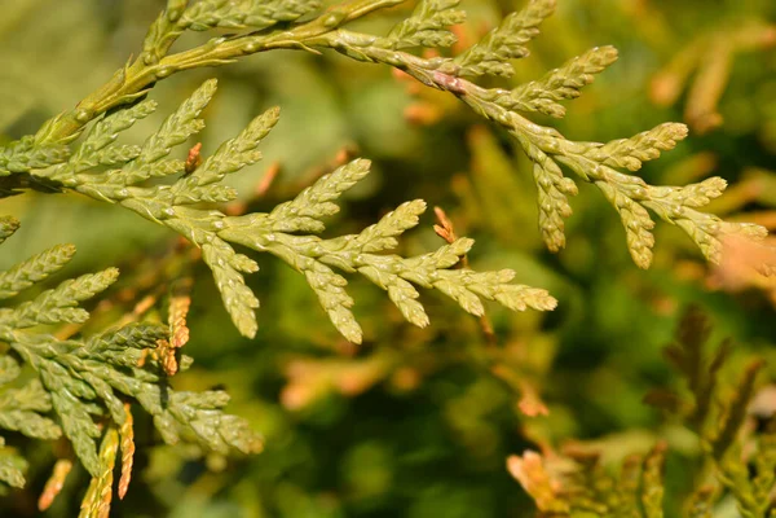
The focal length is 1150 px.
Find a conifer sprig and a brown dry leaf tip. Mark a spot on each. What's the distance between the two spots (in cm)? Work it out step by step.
Conifer sprig: pixel (277, 224), depth ≈ 11.9 cm
Brown dry leaf tip: pixel (127, 451), depth ≈ 11.7 cm
Offset across the image ≈ 2.7 cm
Depth offset = 11.9 − 11.7 = 0.2 cm
Total distance = √(offset across the image² + depth offset²) = √(2.7² + 0.2²) = 2.7 cm
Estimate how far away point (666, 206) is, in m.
0.12
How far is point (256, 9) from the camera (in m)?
0.12
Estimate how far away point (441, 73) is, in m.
0.12
